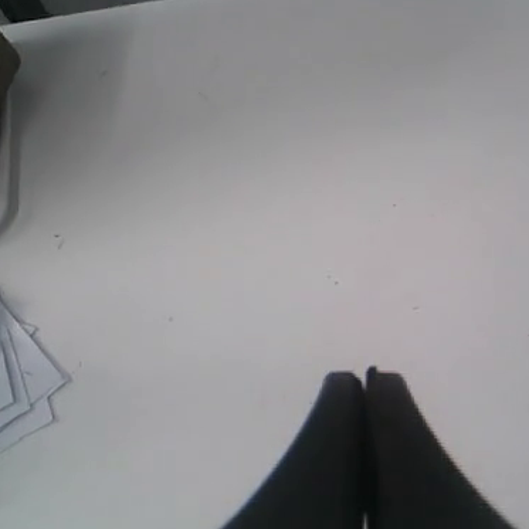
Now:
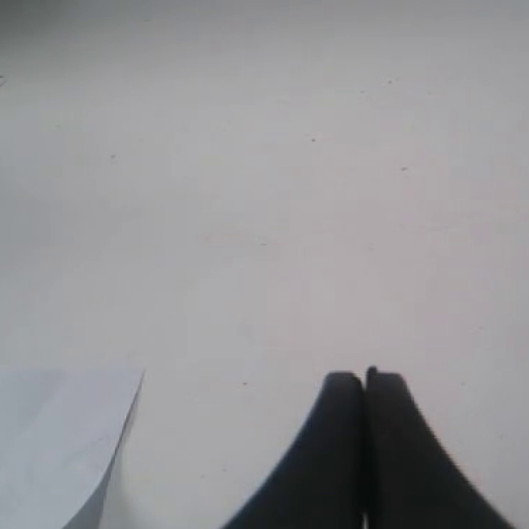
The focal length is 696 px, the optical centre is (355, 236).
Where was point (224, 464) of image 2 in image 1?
out of view
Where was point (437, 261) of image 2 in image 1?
[453, 410]
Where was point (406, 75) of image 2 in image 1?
[408, 196]
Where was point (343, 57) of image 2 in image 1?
[351, 179]
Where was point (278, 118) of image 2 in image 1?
[303, 259]
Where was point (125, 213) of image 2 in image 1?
[192, 382]
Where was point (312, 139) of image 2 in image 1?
[335, 282]
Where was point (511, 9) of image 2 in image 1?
[496, 101]
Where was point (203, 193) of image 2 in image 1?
[252, 353]
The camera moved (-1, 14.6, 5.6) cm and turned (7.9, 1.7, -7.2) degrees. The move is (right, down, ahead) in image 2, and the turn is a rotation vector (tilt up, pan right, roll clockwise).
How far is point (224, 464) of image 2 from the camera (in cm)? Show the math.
Match in image 1: out of view, so can't triangulate
Depth ≈ 25.3 cm
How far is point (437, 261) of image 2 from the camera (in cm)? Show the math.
Match in image 1: (453, 410)
Lens distortion: small
With the camera's turn undone = (453, 410) rotated by (-7.9, -1.7, 7.2) degrees = (406, 526)
Disparity in y = 526 − 261 = 265 px
Pixels from centre = 526 − 236 = 290 px
Depth = (focal length × move down − pixels from centre × move ahead) / disparity = (696 × 14.6 − 290 × 5.6) / 265 = (10161.6 − 1624) / 265 = 8537.6 / 265 = 32.2 cm
